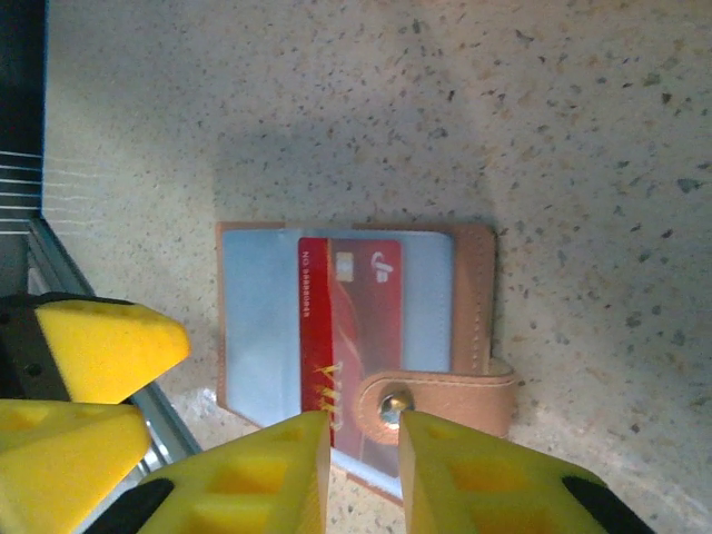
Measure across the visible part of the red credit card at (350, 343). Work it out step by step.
Physical span ≈ 8.4 cm
Endpoints: (350, 239), (350, 454)
Span in the image = 454 − 239 = 215 px
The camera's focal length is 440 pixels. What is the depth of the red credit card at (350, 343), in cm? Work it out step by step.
Distance = focal length × physical span ÷ span in the image = 440 × 8.4 ÷ 215 = 17.2 cm
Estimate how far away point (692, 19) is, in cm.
9.7
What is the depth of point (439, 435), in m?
0.079
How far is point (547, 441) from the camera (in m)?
0.125
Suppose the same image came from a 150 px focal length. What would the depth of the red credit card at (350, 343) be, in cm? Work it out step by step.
Distance = focal length × physical span ÷ span in the image = 150 × 8.4 ÷ 215 = 5.9 cm
